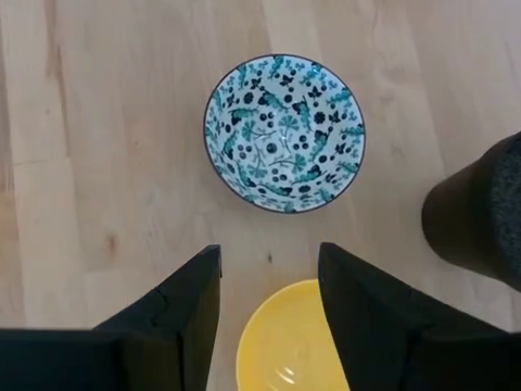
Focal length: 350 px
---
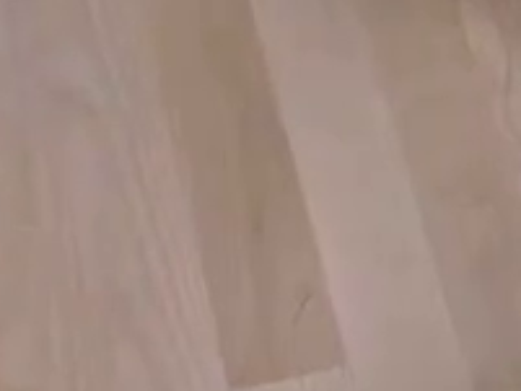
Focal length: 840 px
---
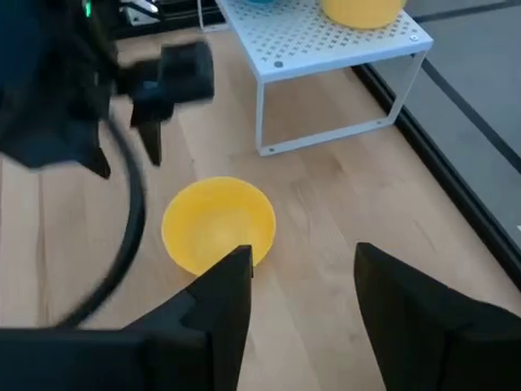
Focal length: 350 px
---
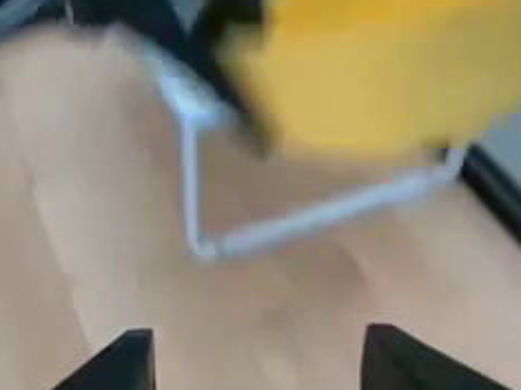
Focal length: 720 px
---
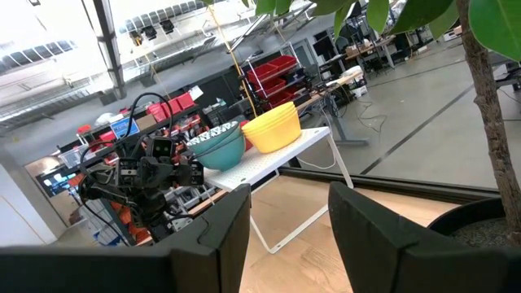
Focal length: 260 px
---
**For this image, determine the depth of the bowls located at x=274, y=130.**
49 cm

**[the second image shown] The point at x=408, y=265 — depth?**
34 cm

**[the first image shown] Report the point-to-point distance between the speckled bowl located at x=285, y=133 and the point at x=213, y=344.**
24 cm

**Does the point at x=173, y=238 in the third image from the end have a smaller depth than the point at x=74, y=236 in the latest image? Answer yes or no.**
yes

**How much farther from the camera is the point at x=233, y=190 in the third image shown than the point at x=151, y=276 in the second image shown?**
8 cm

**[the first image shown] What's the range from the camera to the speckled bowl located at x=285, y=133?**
30 cm

